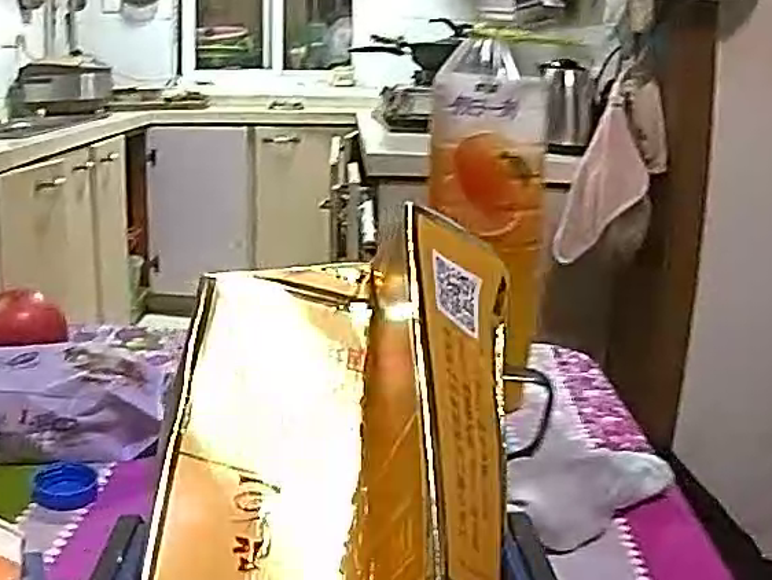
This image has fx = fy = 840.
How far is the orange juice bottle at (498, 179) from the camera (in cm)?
58.9
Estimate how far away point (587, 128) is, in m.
1.768
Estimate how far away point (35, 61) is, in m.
3.210
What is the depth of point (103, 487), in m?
0.503
